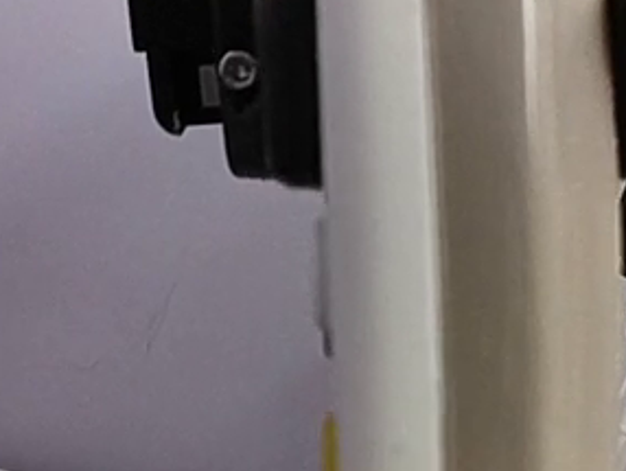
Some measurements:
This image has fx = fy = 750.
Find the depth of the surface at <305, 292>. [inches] 25.3 inches
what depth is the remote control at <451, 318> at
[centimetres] 5.2 centimetres
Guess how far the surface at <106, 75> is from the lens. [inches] 23.4 inches
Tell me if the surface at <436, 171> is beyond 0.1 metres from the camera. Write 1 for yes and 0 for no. 0
